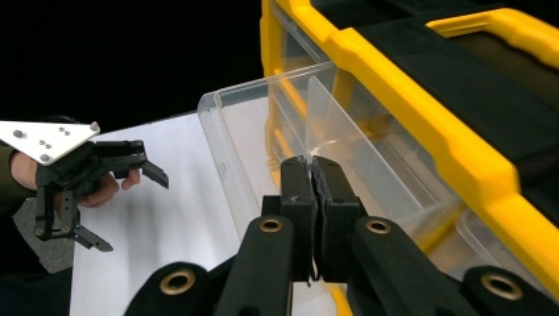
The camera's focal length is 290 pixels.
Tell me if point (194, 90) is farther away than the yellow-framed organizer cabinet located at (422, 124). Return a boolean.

True

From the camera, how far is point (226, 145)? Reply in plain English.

About 153 millimetres.

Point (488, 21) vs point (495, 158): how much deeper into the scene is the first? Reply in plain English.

by 95 millimetres

